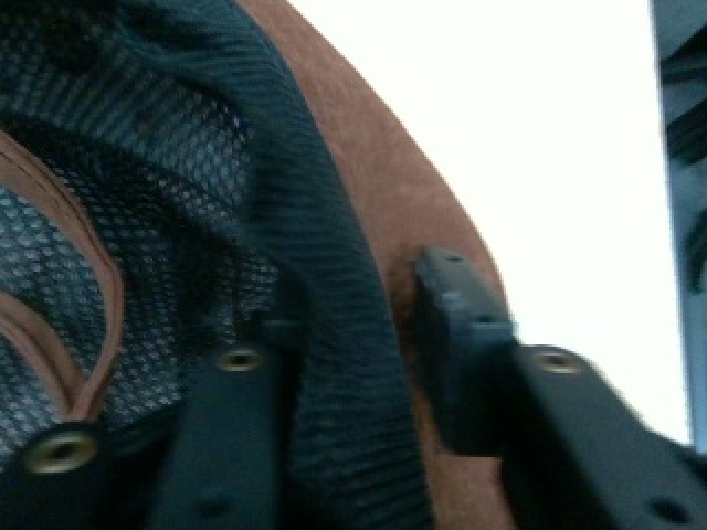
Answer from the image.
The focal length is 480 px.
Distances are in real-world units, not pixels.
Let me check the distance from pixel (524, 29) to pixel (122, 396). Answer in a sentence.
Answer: The estimated distance from pixel (122, 396) to pixel (524, 29) is 8.6 inches.
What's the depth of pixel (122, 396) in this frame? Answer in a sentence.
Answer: Pixel (122, 396) has a depth from the camera of 3.8 inches.
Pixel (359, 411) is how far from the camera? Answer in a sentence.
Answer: Pixel (359, 411) lies at roughly 3.0 inches from the camera.
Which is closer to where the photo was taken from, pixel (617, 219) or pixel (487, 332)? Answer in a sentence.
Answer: Looking at pixel (617, 219) and pixel (487, 332), what sits nearer the lens is pixel (487, 332).
